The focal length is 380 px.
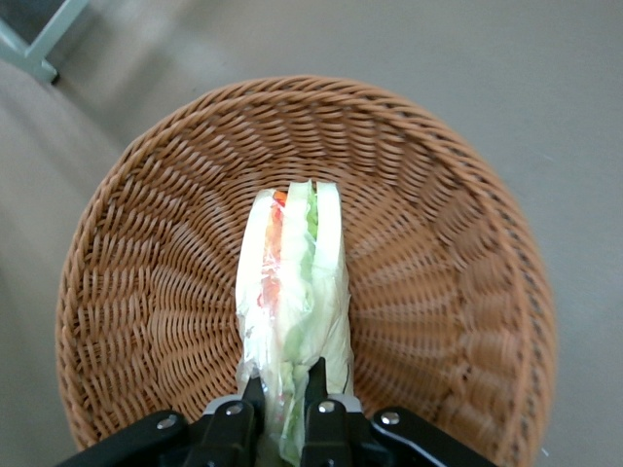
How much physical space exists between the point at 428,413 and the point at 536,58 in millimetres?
246

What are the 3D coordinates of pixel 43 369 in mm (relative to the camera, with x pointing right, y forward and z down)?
(-224, 310, 108)

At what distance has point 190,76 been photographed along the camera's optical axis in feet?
1.01

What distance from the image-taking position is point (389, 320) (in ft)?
0.81

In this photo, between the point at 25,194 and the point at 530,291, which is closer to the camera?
the point at 530,291

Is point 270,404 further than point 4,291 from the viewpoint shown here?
No

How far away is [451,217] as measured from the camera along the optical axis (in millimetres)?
225

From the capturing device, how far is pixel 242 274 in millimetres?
165

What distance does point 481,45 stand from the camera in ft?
0.87

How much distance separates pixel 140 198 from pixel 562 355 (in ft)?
0.97

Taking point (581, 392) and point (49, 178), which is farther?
point (49, 178)

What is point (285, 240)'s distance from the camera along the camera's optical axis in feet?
0.55

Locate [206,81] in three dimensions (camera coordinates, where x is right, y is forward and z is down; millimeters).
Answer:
(-87, 305, -128)

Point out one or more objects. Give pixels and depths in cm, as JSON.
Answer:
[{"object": "sandwich", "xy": [292, 282], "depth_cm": 15.6}, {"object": "reddish-brown wicker basket", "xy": [438, 254], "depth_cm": 24.3}]

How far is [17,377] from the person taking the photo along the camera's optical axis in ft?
1.03

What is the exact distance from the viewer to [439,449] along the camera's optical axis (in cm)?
9.4

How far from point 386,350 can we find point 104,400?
0.615ft

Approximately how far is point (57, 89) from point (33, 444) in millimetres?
300
